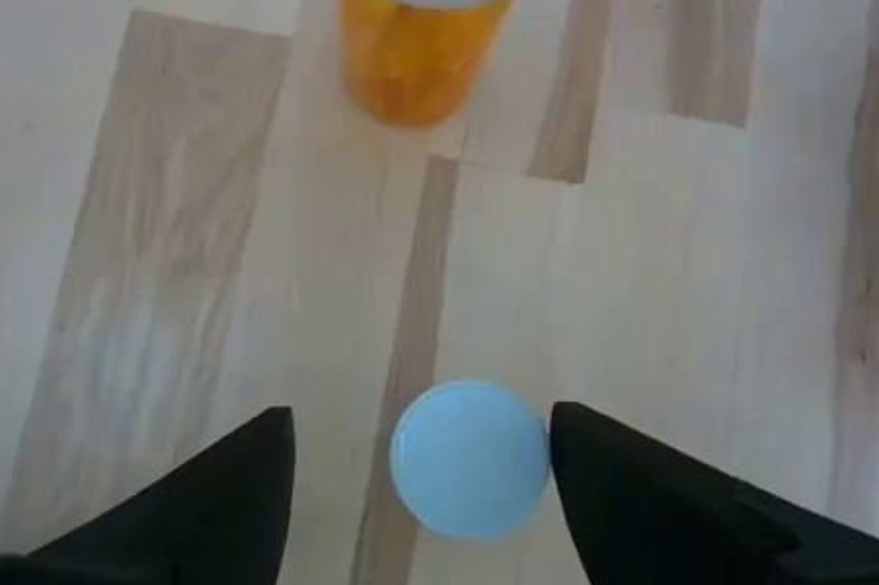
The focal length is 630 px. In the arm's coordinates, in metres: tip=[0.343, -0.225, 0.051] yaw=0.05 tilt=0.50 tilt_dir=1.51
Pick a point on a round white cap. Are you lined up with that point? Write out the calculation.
Round white cap: at (468, 445)
Going straight down, the gripper lands at: (418, 432)
Offset right in the image ≈ 0.007 m
Offset up in the image ≈ -0.002 m
Image right, in the arm's axes = (cos(yaw), sin(yaw)) = (cos(0.05), sin(0.05)) = (0.999, 0.050)
Image up, in the arm's axes = (-sin(yaw), cos(yaw)) = (-0.050, 0.999)
Move = offset right × image right + offset up × image up = 0.007 × (0.999, 0.050) + (-0.002) × (-0.050, 0.999) = (0.007, -0.002) m
New position = tip + move = (0.343, -0.225) + (0.007, -0.002) = (0.350, -0.227) m
Length of the move = √(0.007² + (-0.002)²) = 0.007 m
Lined up (within 0.02 m)? 0.007 < 0.02, so yes
